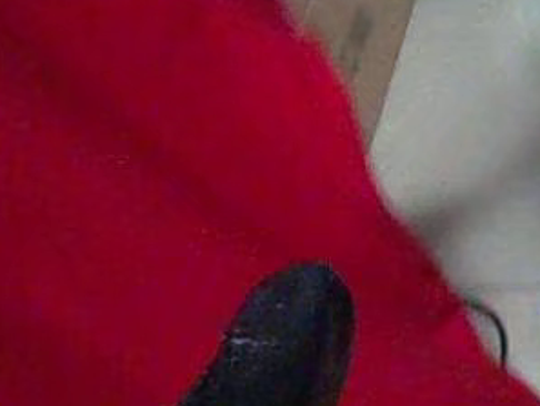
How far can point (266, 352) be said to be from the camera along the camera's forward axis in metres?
0.075

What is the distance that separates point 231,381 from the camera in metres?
0.072

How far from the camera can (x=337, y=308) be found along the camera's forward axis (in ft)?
0.292

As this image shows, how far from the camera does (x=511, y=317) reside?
31.99 inches

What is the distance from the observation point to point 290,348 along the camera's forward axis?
75 mm

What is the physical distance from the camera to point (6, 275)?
177mm

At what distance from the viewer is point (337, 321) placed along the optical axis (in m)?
0.088

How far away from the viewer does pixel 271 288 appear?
90mm
